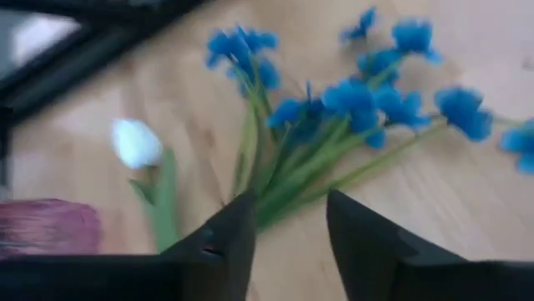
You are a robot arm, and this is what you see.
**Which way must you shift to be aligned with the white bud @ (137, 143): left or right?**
Left

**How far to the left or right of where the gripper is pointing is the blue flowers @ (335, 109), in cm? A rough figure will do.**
3 centimeters right

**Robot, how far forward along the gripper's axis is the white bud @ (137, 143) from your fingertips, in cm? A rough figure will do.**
11 centimeters

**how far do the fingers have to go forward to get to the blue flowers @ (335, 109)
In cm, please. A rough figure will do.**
7 centimeters

